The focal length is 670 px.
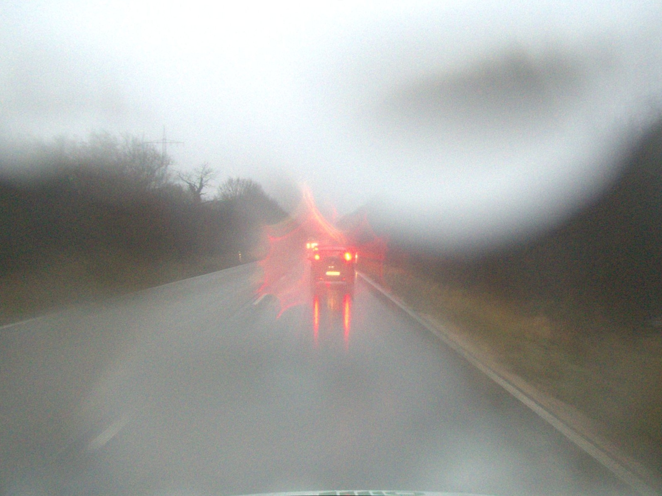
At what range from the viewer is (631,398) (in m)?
6.52

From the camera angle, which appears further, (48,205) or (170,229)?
(170,229)

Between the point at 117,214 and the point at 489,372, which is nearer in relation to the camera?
the point at 489,372

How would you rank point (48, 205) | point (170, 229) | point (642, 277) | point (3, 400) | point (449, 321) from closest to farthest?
point (3, 400)
point (449, 321)
point (642, 277)
point (48, 205)
point (170, 229)

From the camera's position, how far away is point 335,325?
24080mm

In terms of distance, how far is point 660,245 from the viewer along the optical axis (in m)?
14.3

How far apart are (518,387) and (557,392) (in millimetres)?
436

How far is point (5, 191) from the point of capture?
20.4 m

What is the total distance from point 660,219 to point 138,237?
26016 millimetres

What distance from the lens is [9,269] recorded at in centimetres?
2083

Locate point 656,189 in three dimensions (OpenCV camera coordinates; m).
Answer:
(7.50, -1.29, 15.33)

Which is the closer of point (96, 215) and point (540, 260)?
point (540, 260)

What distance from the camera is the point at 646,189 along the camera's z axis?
60.7 ft

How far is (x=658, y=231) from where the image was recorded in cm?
1619

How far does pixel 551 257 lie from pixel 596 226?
177 inches

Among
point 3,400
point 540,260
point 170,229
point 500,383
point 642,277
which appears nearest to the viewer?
point 3,400

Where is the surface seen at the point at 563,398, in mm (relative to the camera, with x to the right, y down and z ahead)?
(2460, 1522, 7050)

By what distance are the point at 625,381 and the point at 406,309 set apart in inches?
367

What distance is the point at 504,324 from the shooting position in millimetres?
13011

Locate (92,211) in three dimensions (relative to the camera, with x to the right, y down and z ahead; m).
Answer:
(-10.36, -1.54, 29.08)

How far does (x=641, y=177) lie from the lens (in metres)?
18.2

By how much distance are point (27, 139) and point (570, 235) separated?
1904 centimetres

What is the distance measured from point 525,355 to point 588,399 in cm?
245
